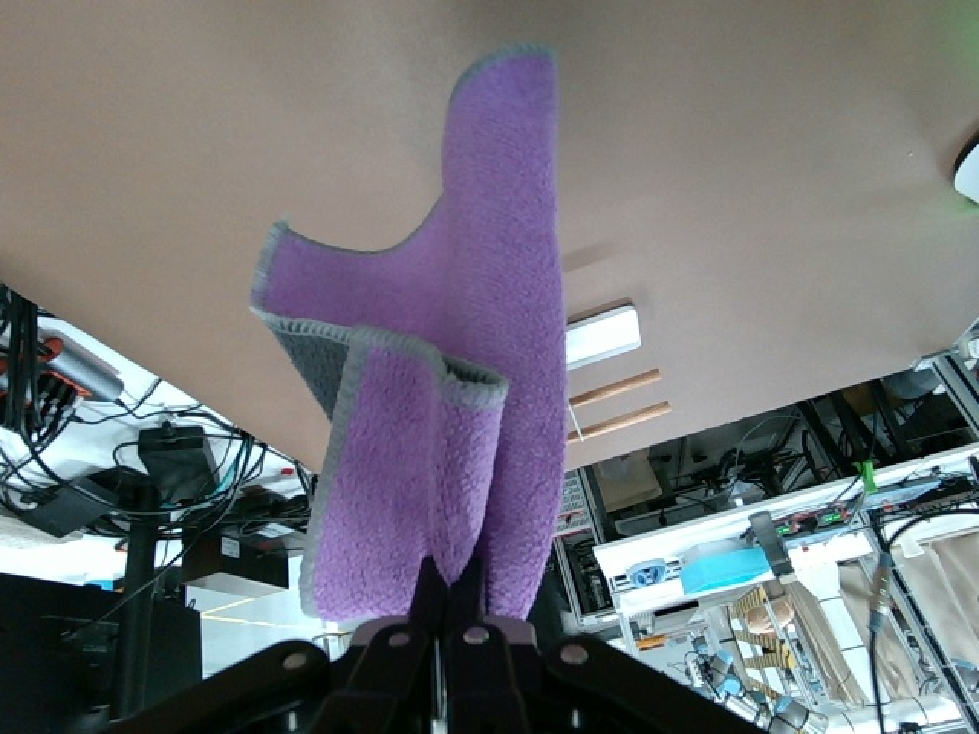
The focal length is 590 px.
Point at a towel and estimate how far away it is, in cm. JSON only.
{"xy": [416, 428], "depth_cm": 14.9}
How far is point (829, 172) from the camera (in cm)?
61.7
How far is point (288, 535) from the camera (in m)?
1.157
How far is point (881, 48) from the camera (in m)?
0.499
